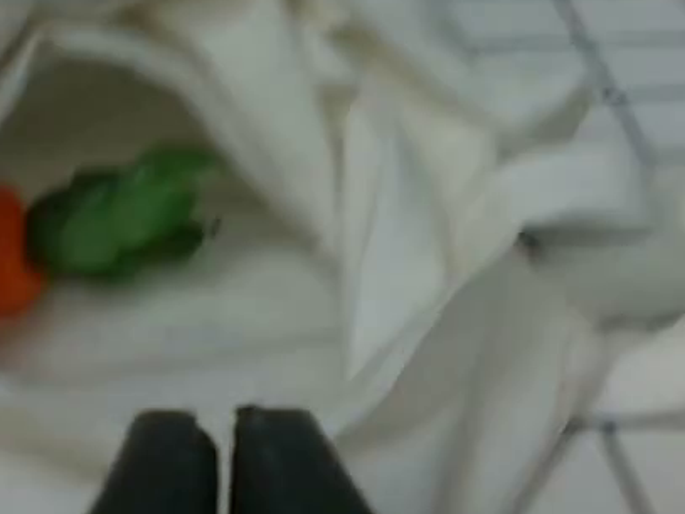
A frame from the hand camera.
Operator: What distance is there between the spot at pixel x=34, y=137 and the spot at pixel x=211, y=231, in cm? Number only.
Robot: 6.0
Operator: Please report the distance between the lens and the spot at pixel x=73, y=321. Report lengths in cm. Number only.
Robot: 41.1
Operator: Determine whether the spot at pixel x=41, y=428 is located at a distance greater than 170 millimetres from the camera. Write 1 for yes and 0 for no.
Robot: 1
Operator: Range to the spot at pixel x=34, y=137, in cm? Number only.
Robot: 42.0
